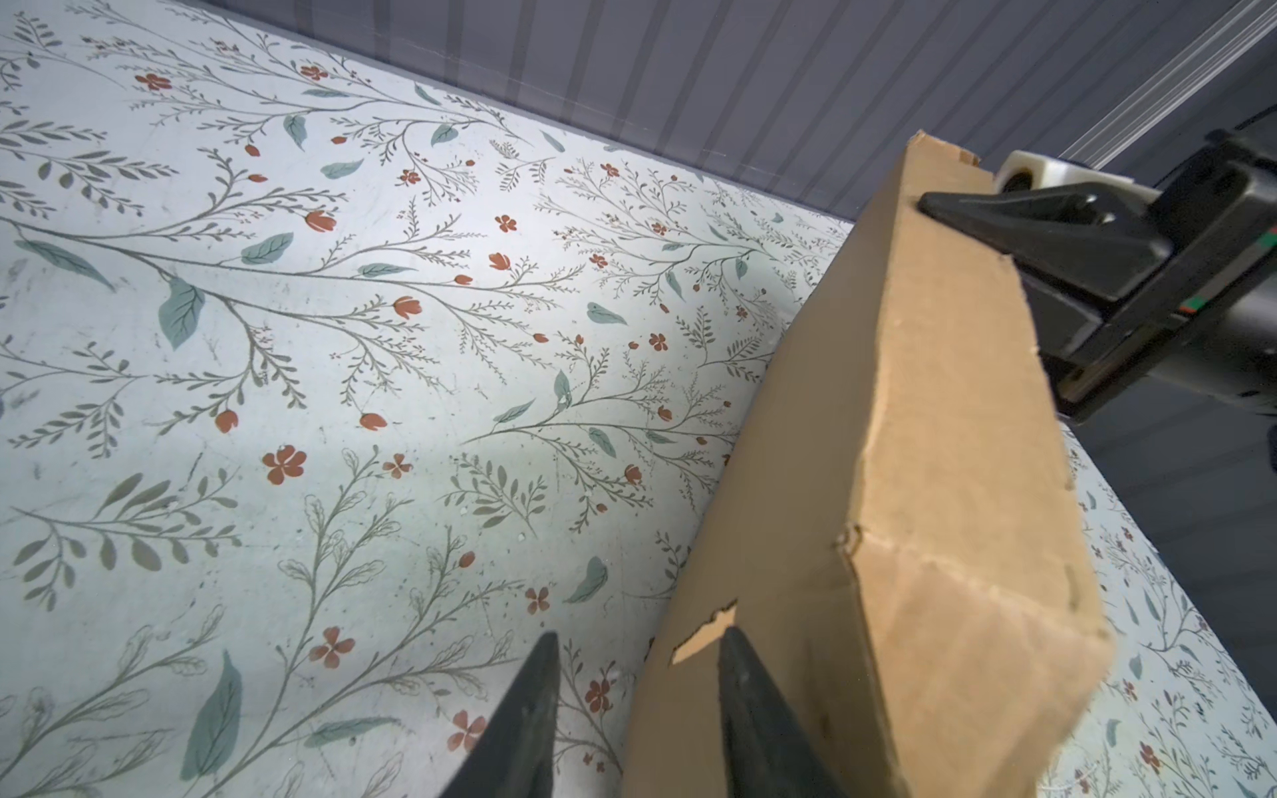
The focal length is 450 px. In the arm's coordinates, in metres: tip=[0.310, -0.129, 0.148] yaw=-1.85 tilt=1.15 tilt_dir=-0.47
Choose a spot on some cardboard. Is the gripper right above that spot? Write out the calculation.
Cardboard: pixel (893, 519)
Spot straight below the gripper: (512, 711)
Gap right in the picture ~ 0.035 m
Gap up in the picture ~ 0.018 m
Picture right, in the arm's axes = (cos(yaw), sin(yaw)) = (cos(-1.85), sin(-1.85)) = (-0.276, -0.961)
Picture up, in the arm's axes = (-sin(yaw), cos(yaw)) = (0.961, -0.276)
Move = gap right * picture right + gap up * picture up = 0.035 * (-0.276, -0.961) + 0.018 * (0.961, -0.276) = (0.008, -0.039) m
Target = tip + move = (0.310, -0.129) + (0.008, -0.039) = (0.318, -0.168) m
Distance to move = sqrt(0.008**2 + (-0.039)**2) = 0.040 m
Lined up (within 0.02 m)? 0.040 >= 0.02, so no
